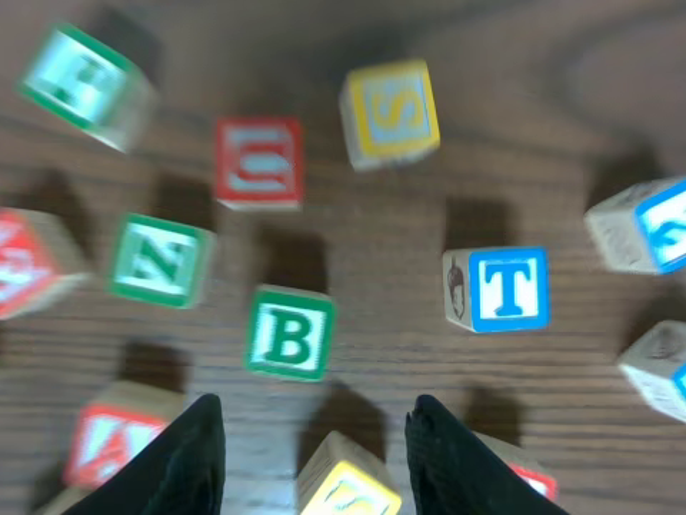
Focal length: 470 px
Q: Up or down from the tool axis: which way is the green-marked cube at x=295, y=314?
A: down
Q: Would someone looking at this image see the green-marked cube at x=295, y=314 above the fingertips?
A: yes
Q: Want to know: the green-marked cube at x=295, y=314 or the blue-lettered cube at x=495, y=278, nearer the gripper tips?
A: the green-marked cube
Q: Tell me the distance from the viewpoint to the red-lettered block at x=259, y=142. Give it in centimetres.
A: 16.7 cm
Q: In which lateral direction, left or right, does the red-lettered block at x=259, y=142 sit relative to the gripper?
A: left
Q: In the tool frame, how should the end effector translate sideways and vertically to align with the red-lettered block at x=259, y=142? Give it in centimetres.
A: 1.8 cm left / 3.6 cm up
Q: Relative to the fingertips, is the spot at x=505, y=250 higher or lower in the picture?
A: higher
